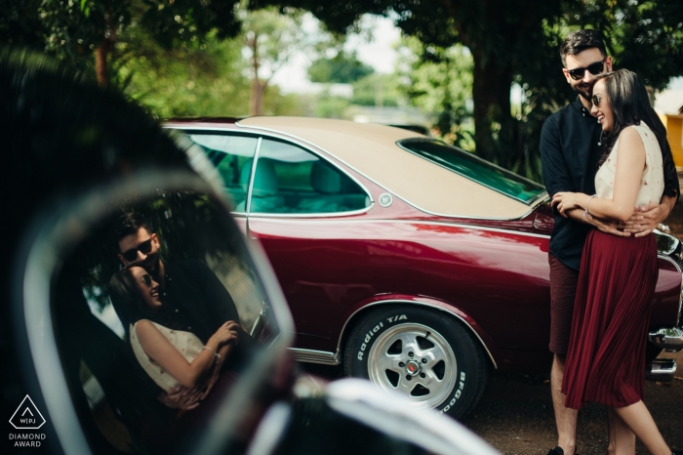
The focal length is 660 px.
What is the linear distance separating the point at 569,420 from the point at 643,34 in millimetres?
6383

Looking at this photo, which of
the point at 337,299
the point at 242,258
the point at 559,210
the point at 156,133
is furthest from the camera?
the point at 337,299

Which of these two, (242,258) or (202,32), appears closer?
(242,258)

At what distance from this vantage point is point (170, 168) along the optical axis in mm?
1200

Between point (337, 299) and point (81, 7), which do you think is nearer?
point (337, 299)

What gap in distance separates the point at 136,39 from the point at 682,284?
20191 mm

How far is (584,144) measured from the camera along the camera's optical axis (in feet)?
9.59

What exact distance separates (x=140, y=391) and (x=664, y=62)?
8.35 meters

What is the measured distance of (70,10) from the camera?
23.7 ft

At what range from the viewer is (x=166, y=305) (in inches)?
41.4

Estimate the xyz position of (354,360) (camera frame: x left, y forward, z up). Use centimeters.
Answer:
(-7, 361, -73)

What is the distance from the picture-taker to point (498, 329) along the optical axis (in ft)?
10.8

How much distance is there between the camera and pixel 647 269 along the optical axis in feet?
9.20

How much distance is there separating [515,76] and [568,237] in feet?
18.7

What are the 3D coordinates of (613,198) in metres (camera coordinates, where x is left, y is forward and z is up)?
(-1.11, 2.69, 0.12)

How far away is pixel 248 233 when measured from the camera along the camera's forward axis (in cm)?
372

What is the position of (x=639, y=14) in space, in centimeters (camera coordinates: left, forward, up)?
(-363, 804, 260)

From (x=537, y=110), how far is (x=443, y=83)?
47.1 feet

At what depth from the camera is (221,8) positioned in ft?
31.3

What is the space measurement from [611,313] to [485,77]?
6706 mm

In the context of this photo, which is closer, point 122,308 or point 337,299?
point 122,308

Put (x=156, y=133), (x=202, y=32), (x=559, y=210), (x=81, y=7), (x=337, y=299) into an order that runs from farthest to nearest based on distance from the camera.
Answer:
1. (x=202, y=32)
2. (x=81, y=7)
3. (x=337, y=299)
4. (x=559, y=210)
5. (x=156, y=133)

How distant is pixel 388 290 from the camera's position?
3.45 m
